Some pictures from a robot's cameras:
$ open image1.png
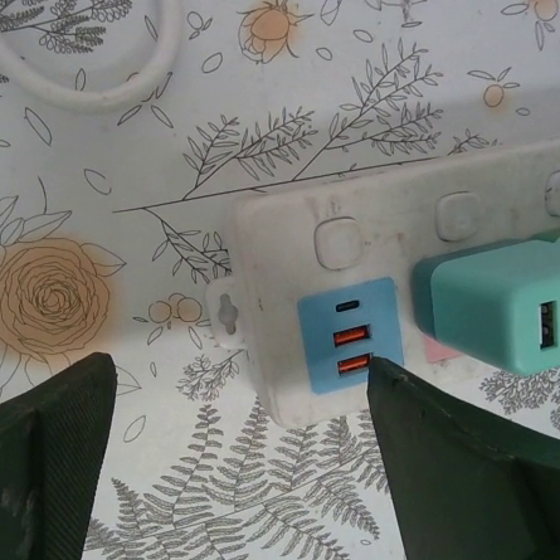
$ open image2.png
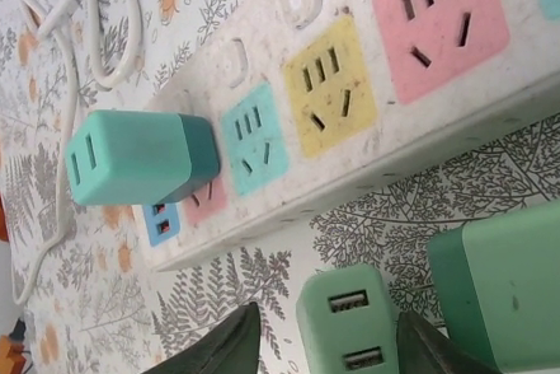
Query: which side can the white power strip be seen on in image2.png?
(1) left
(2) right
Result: 2
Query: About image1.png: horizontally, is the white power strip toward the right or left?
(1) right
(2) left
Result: 1
